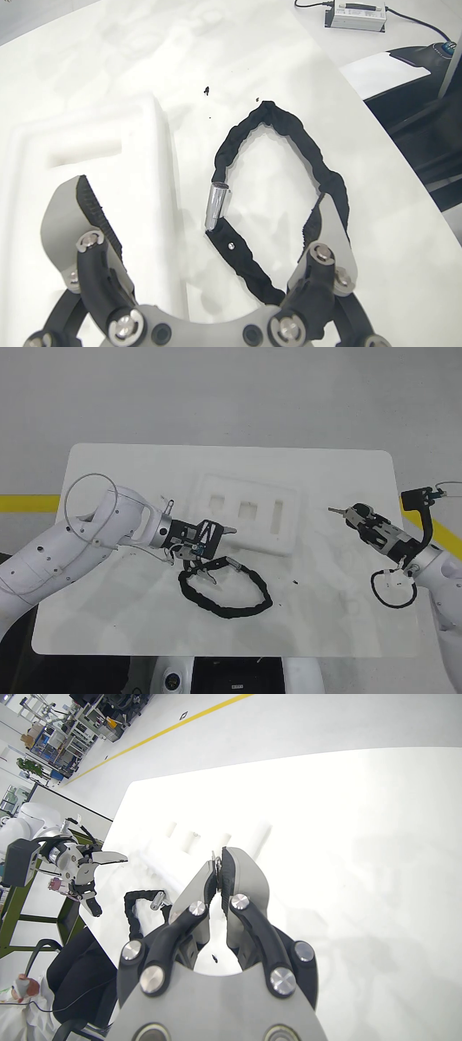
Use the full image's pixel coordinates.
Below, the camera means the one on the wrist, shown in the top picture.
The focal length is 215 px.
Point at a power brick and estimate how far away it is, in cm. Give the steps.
Position in the image: (356, 16)
Edges: (325, 13), (386, 19)
Apparent size = √((386 − 325)² + (19 − 13)²) = 61 px
Real size ≈ 27.4 cm
Distance from the camera = focal length × real size / apparent size = 215 × 27.4 / 61 = 96.6 cm
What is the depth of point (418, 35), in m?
0.905
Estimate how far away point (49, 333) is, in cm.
6.7
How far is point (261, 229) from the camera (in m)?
0.235
